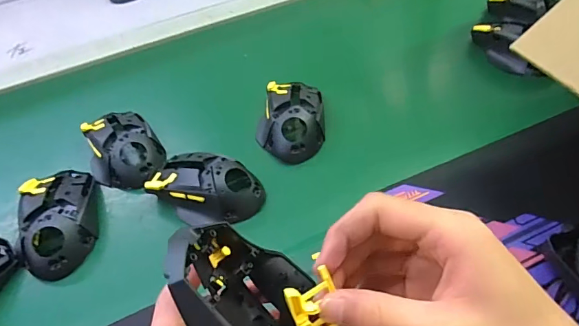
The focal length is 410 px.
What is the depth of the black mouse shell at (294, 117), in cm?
45.2
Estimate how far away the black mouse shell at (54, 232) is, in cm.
38.8
